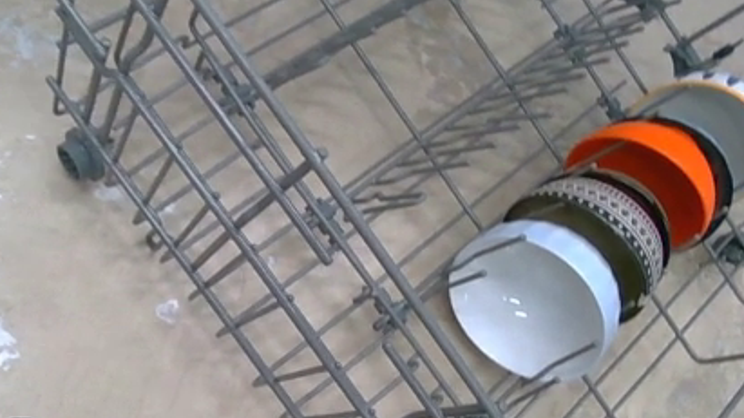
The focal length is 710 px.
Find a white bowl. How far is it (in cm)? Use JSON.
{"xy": [533, 288], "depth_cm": 49.7}
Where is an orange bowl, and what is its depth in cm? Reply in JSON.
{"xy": [648, 152], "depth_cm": 49.0}
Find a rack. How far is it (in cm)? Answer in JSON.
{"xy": [254, 26], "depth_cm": 54.5}
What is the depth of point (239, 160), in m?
0.52
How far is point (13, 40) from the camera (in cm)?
47.7
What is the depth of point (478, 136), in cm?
59.9
